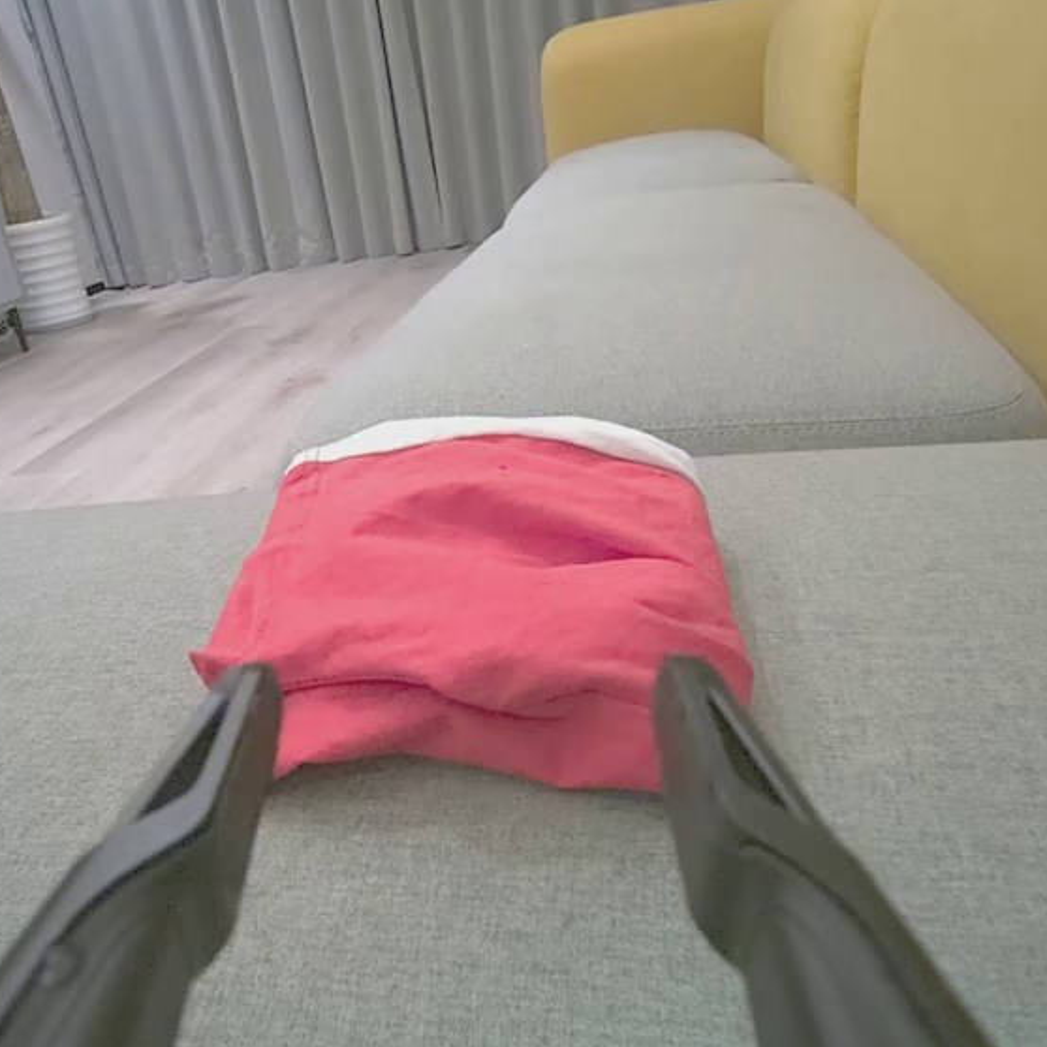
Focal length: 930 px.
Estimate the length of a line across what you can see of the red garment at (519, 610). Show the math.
Real size ~ 15.9 cm
Opposite edges: (229, 595), (734, 622)
Size in the image = sqrt((734 - 229)**2 + (622 - 595)**2) = 506 px
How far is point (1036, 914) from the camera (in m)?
0.20
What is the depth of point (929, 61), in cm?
102.4
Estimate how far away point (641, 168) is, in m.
1.85
